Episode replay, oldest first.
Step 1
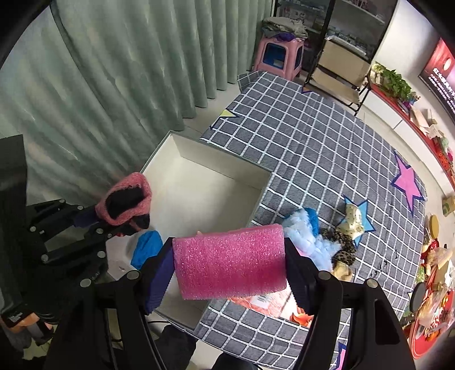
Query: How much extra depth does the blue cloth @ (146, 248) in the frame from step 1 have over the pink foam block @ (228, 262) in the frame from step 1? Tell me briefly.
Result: The gap is 0.178 metres.
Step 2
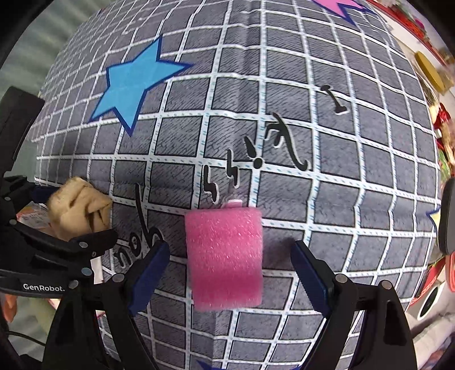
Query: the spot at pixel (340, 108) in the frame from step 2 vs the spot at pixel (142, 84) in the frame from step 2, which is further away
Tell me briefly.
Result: The spot at pixel (142, 84) in the frame from step 2 is the farther one.
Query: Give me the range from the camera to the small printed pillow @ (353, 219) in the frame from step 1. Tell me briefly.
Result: 0.292 metres from the camera.
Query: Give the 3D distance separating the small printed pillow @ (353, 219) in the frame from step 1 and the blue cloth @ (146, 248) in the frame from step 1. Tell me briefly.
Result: Roughly 0.401 metres in a straight line.
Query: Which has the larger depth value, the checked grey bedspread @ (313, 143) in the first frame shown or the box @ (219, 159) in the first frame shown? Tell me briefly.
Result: The more distant is the checked grey bedspread.
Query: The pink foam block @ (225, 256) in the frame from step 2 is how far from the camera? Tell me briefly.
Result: About 0.106 metres.
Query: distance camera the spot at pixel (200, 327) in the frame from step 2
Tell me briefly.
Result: About 0.127 metres.
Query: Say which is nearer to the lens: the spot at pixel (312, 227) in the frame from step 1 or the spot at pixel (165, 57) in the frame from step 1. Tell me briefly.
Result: It looks like the spot at pixel (312, 227) in the frame from step 1 is nearer.
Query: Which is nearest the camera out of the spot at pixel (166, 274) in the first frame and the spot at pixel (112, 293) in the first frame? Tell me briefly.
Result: Closer: the spot at pixel (112, 293) in the first frame
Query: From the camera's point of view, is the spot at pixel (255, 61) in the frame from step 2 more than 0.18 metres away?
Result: nope
